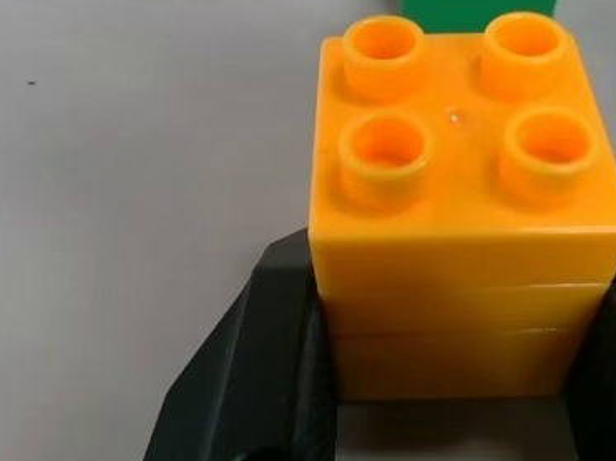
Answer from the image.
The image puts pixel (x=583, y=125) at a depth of 2.7 inches.
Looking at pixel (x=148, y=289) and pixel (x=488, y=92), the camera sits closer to pixel (x=488, y=92).
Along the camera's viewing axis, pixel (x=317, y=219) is 2.7 inches out.
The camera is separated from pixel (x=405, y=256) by 2.7 inches.
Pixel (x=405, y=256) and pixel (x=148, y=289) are 1.9 inches apart.
